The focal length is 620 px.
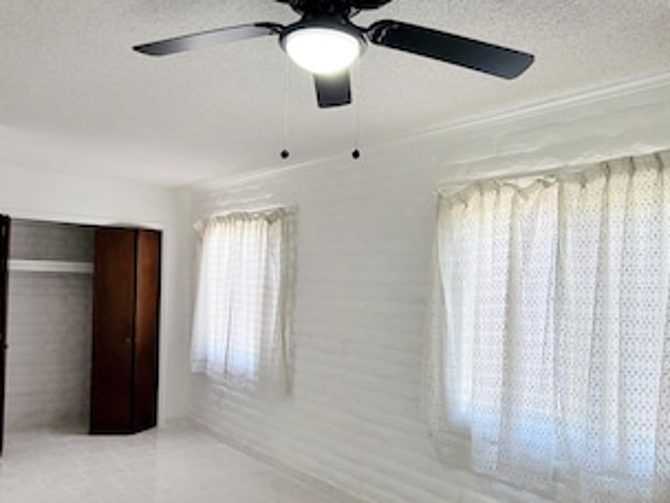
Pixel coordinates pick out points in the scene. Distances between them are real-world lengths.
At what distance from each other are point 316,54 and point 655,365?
6.07 ft

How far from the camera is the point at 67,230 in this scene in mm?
5954

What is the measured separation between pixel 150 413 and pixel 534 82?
4539 millimetres

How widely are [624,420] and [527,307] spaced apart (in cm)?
64

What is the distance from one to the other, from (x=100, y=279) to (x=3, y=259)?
0.94 metres

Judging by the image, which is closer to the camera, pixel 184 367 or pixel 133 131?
pixel 133 131

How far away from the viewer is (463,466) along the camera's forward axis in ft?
10.6

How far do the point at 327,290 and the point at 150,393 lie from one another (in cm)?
245

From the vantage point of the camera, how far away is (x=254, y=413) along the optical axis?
4978 millimetres

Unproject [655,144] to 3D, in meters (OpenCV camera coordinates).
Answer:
(1.32, -0.44, 2.62)

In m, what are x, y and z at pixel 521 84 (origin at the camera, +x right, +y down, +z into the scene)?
(0.81, -0.73, 2.76)

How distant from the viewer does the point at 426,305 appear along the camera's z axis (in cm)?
347

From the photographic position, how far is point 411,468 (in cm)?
356

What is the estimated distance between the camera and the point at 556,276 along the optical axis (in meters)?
2.83

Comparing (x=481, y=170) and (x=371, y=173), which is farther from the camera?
(x=371, y=173)

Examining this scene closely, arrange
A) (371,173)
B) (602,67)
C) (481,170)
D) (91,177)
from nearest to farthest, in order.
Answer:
(602,67), (481,170), (371,173), (91,177)

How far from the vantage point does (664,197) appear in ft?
8.22

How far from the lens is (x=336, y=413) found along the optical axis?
4136mm

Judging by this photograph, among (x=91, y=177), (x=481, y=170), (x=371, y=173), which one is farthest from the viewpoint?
(x=91, y=177)

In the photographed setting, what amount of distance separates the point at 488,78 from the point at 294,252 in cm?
223

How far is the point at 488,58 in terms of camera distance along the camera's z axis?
1.79m

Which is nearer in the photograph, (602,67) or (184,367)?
(602,67)

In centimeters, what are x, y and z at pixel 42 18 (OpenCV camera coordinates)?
(-100, -79, 211)
